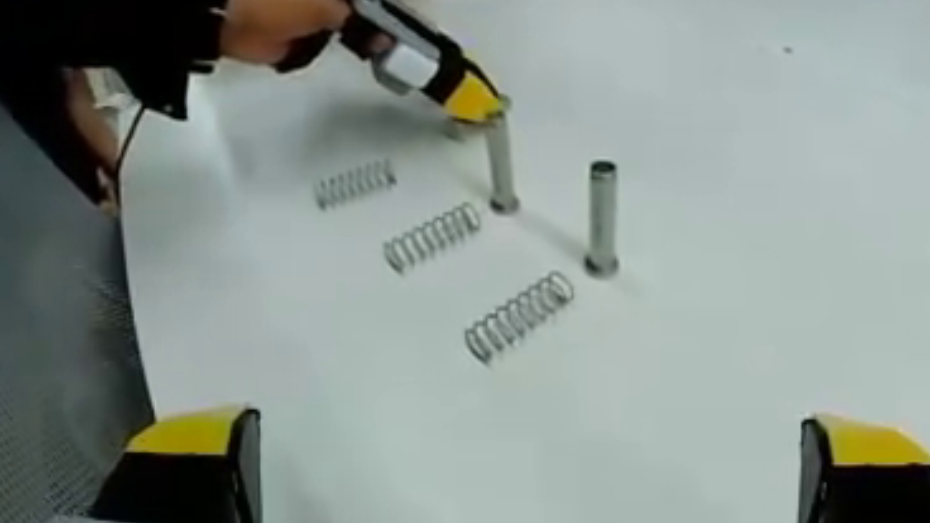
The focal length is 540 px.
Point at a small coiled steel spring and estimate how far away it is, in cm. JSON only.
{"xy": [372, 178], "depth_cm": 34.2}
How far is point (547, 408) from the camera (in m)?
0.196
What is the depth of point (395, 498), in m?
0.165
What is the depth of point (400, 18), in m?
0.357
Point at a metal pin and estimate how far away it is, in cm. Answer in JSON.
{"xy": [602, 261], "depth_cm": 25.1}
